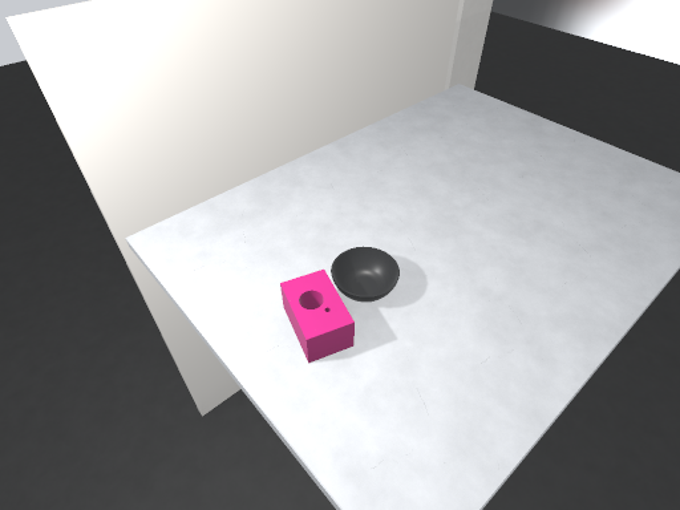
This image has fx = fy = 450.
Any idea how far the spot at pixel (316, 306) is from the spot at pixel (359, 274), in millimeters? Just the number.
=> 125
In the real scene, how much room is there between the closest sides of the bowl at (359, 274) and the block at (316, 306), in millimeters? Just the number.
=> 11
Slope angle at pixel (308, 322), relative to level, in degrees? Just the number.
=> 1
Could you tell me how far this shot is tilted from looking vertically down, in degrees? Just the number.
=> 45
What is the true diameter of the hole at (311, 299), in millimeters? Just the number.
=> 41
